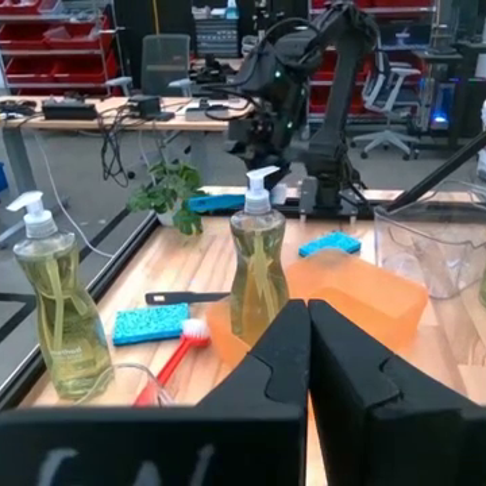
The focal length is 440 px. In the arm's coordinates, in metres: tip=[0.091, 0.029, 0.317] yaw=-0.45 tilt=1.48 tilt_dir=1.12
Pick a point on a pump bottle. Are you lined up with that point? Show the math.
Pump bottle: pixel (72, 339)
Where the gripper would land, going straight down: below the image
Gap right in the image ≈ -0.234 m
Gap up in the image ≈ 0.302 m
Image right, in the arm's axes = (cos(yaw), sin(yaw)) = (cos(-0.45), sin(-0.45)) = (0.900, -0.435)
Image up, in the arm's axes = (-sin(yaw), cos(yaw)) = (0.435, 0.900)
Move = gap right × image right + gap up × image up = -0.234 × (0.900, -0.435) + 0.302 × (0.435, 0.900) = (-0.079, 0.374) m
New position = tip + move = (0.091, 0.029) + (-0.079, 0.374) = (0.012, 0.403) m
Length of the move = √((-0.079)² + 0.374²) = 0.382 m
Lined up (within 0.02 m)? 0.382 ≥ 0.02, so no
